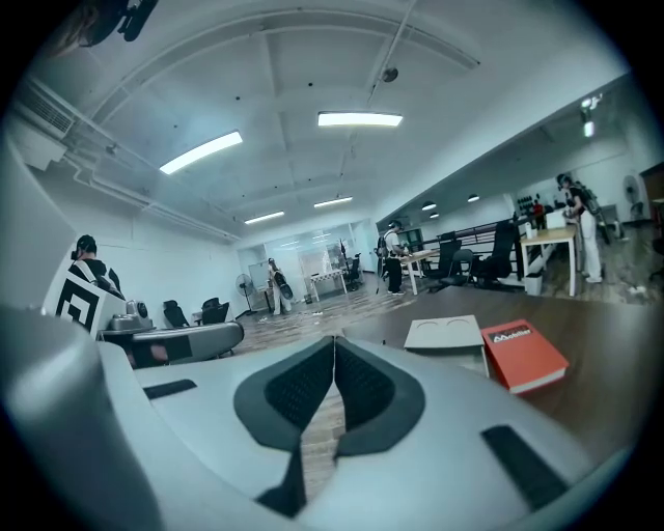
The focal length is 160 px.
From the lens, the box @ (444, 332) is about 418 millimeters away.
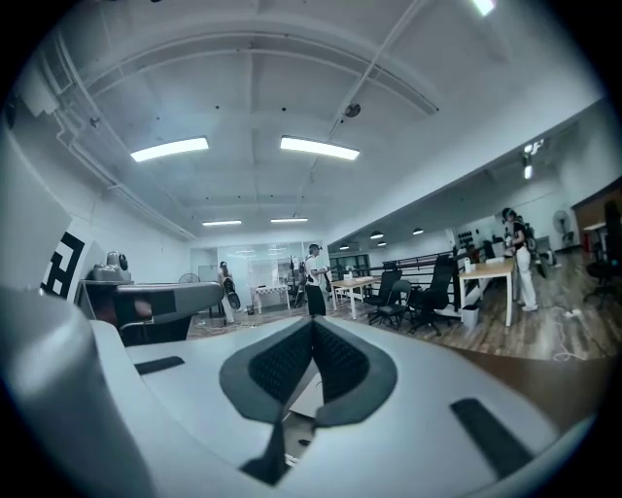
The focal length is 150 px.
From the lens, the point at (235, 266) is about 4774 millimeters away.
